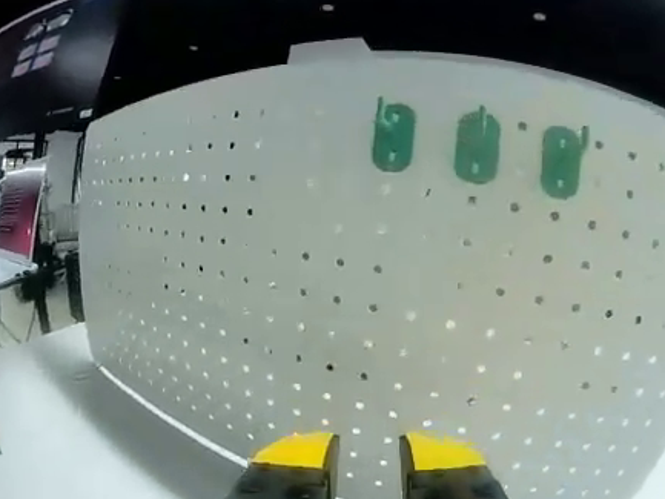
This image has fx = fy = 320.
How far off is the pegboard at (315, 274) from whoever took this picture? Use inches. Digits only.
8.7
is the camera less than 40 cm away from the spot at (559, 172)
yes
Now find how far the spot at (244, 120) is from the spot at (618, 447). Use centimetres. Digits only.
38.8
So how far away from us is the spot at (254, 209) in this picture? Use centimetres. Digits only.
23.7
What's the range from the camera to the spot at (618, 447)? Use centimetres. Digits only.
13.7
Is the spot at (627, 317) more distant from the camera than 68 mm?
yes
